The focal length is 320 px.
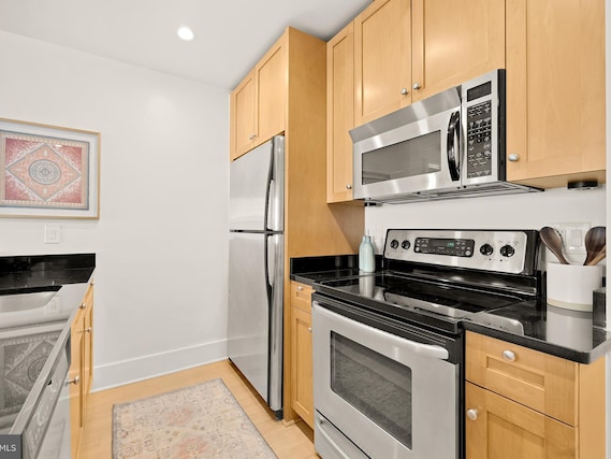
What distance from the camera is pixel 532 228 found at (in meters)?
1.42

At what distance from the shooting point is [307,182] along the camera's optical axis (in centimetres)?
196

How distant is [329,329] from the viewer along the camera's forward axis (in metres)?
1.52

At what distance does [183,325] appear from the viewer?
2.56 m

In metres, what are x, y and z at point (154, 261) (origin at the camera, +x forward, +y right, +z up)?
(2.43, -1.19, -0.25)

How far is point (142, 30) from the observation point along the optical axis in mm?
1940

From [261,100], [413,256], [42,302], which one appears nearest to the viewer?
[42,302]

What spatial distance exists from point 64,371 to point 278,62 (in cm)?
194

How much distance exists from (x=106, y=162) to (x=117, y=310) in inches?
42.9

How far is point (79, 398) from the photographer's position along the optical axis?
130cm

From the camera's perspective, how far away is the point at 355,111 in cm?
183

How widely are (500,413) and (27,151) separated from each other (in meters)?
2.79

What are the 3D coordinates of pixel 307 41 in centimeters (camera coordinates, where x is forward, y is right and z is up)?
(199, 1, 118)

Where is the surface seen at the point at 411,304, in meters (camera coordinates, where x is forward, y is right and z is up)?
(1.22, 0.40, -0.29)

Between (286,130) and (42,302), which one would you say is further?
(286,130)

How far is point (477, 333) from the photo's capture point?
3.28ft

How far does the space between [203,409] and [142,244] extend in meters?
1.26

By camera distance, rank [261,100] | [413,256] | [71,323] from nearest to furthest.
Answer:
[71,323]
[413,256]
[261,100]

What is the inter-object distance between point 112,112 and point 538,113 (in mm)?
2536

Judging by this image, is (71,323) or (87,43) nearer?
(71,323)

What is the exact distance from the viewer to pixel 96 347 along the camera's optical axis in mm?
2219

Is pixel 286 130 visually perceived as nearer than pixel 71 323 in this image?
No

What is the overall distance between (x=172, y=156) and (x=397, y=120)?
5.88 ft
